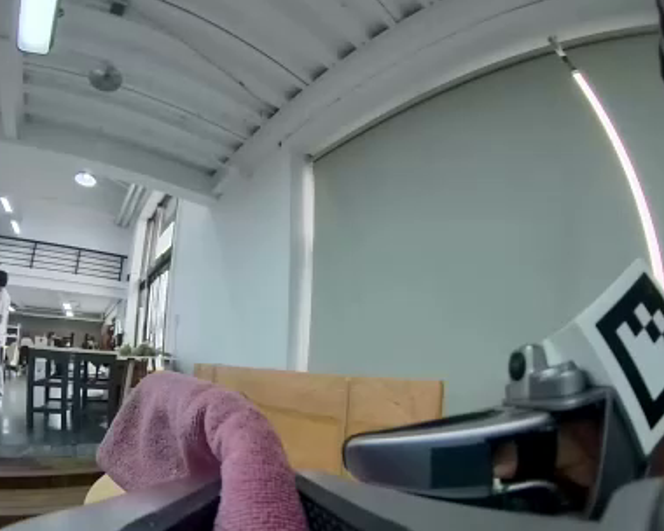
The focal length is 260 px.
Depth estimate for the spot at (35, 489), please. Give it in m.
It's 0.541 m away.
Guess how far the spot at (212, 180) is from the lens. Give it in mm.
Around 2606 mm.
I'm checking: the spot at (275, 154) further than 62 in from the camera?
Yes.
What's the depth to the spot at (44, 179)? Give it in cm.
Estimated at 330.6 cm.
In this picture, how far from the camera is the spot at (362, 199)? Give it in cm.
Close to 171.8 cm.
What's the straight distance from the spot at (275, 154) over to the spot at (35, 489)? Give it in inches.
About 120.1 in apart.
